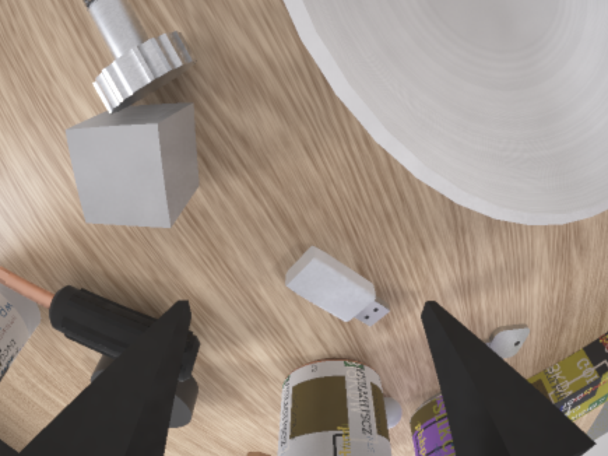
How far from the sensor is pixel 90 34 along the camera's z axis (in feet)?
0.278

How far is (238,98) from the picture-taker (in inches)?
3.90

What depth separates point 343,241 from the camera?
0.412ft

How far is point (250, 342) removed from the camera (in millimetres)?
155

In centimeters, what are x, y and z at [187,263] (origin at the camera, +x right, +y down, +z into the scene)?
(-4.7, 1.5, 13.2)

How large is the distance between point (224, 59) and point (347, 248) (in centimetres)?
7.9

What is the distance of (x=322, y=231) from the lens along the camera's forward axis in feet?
0.405

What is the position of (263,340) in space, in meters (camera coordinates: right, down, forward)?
(-0.019, 0.054, 0.154)

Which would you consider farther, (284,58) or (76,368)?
(76,368)

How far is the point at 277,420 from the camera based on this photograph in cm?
19.7

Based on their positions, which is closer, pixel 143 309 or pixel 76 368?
pixel 143 309

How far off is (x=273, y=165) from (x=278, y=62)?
0.034 meters

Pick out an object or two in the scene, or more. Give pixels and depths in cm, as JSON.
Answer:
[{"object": "bowl", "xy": [501, 32], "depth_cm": 8.2}, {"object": "key", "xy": [508, 339], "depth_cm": 15.3}, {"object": "block", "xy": [136, 164], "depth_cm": 7.9}, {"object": "bolt", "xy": [119, 25], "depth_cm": 6.9}, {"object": "plug", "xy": [336, 287], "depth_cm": 12.4}, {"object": "can", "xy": [333, 446], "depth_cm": 11.5}]

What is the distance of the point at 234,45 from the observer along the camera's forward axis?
9.0 centimetres

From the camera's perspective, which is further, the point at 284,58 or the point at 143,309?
the point at 143,309

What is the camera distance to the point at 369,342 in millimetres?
155

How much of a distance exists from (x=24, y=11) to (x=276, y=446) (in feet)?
0.981

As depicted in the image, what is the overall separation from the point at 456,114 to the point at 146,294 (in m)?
0.143
